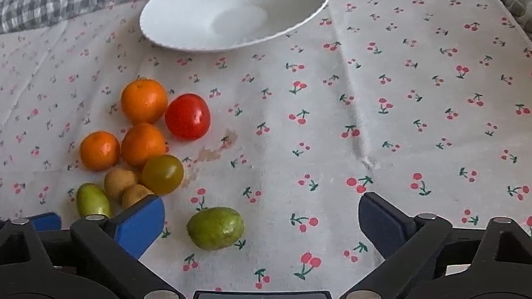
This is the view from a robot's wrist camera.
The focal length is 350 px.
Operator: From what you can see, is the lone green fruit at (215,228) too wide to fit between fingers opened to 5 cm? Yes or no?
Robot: No.
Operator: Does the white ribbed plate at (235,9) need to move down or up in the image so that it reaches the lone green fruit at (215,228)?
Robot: Down.
